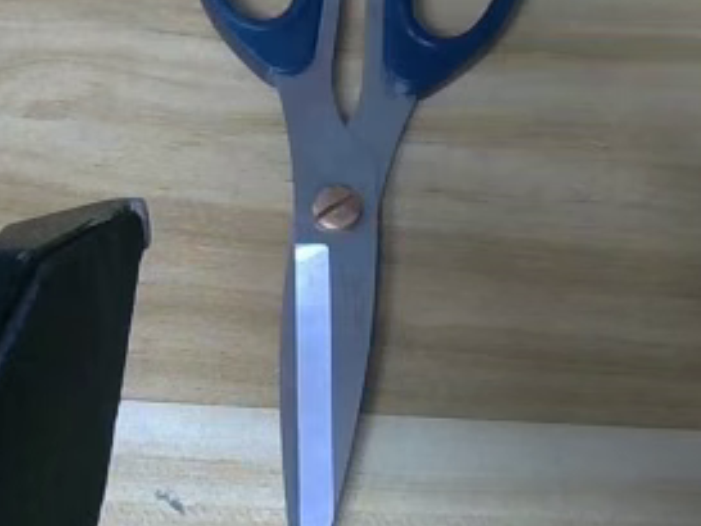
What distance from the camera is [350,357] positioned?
7.64 inches

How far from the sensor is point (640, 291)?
0.202 meters

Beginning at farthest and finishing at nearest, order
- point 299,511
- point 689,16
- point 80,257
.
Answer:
point 689,16 > point 299,511 > point 80,257

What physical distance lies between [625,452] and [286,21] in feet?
0.364

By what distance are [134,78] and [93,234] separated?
131 mm

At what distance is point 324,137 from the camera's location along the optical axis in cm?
20.5

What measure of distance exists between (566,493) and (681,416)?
28mm

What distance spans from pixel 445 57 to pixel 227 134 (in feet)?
0.160

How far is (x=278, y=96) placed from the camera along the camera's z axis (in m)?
0.212

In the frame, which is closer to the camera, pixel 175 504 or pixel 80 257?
pixel 80 257

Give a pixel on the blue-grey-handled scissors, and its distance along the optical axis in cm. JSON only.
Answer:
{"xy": [347, 88], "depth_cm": 21.2}

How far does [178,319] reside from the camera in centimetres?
19.8

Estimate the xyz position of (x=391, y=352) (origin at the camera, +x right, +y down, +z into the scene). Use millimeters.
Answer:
(8, 17, 197)

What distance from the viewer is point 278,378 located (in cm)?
19.6

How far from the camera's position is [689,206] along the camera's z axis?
0.681ft

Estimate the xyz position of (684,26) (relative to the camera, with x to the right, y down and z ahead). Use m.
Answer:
(0.075, -0.053, 0.220)

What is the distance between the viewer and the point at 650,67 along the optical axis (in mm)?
217

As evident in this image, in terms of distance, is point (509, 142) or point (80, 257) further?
point (509, 142)
